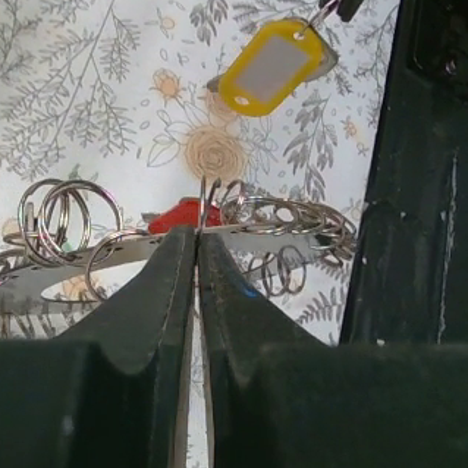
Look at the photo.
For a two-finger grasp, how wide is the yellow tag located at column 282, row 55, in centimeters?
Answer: 2.1 centimeters
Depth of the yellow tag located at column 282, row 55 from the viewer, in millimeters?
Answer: 181 millimeters
